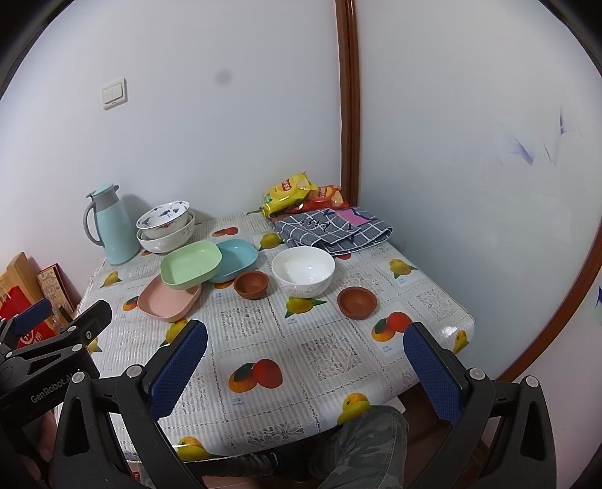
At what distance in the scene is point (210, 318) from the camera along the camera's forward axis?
40.5 centimetres

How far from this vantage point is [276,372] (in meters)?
0.318

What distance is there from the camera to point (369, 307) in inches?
15.77

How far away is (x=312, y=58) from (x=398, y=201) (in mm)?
587

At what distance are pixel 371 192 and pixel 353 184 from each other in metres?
0.098

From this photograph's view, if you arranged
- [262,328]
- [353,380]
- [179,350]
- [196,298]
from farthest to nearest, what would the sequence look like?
[196,298] → [262,328] → [353,380] → [179,350]

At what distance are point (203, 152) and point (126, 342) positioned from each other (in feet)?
1.936

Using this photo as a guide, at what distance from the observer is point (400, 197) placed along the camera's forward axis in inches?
26.49

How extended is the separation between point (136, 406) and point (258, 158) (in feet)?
2.580

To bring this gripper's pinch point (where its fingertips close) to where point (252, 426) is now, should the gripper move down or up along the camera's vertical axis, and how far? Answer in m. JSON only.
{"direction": "down", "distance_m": 0.192}

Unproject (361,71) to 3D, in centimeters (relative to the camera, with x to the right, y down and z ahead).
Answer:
(19.6, -65.3, 61.0)

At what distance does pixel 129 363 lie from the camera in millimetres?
298

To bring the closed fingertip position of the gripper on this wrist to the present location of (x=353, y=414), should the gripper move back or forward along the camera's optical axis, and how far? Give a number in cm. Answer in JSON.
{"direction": "forward", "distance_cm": 14.4}

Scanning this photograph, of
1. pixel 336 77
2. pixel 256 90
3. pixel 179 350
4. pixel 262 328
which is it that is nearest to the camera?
pixel 179 350

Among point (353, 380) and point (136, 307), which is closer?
point (353, 380)

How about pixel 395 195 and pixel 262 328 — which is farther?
pixel 395 195

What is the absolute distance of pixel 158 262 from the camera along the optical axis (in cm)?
55.0

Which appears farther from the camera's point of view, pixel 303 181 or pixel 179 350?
pixel 303 181

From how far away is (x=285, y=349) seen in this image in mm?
353

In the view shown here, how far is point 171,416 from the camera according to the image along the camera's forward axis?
238 mm

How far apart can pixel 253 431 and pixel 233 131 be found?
0.773 m

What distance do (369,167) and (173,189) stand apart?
68.3cm

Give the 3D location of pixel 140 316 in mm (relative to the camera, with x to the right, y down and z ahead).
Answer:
(-356, 130, 394)

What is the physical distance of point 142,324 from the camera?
378mm

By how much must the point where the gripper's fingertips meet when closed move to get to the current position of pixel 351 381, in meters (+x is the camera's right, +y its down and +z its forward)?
(0.066, 0.147, 0.173)

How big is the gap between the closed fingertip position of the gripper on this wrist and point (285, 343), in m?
0.259

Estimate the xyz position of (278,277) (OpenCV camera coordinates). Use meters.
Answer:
(-0.049, 0.037, 0.409)
